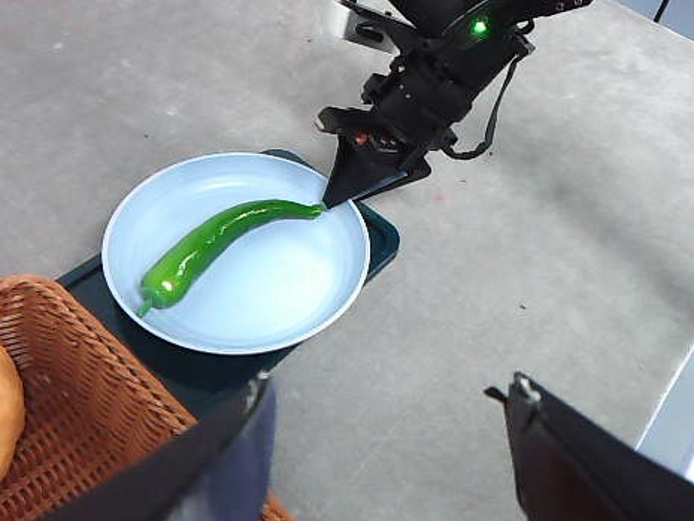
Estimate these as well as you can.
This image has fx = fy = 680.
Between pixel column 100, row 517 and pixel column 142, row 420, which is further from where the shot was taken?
Pixel column 142, row 420
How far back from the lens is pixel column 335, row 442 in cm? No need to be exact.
47 centimeters
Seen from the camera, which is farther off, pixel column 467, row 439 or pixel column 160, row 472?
Pixel column 467, row 439
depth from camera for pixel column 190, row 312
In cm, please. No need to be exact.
52 centimeters
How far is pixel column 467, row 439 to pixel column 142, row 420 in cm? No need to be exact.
22 centimeters
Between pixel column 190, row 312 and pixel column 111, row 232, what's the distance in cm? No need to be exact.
9 centimeters
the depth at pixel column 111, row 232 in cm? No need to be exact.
53 centimeters
